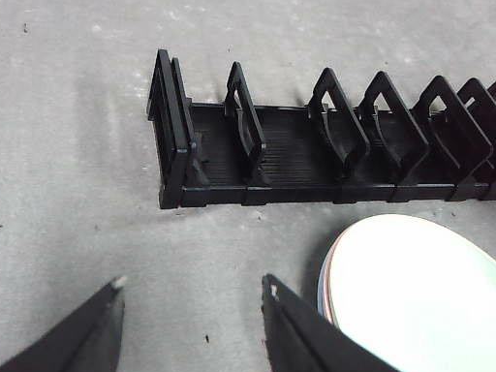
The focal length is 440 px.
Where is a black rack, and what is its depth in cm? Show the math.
Location: (235, 150)
Edge pixels: (322, 73), (322, 201)
Apparent size = 201 - 73 = 128 px
Physical size ≈ 12.7 cm
Distance from the camera = focal length × physical size / apparent size = 440 × 12.7 / 128 = 43.7 cm
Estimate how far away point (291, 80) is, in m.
0.526
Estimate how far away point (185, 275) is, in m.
0.348
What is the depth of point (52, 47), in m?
0.470
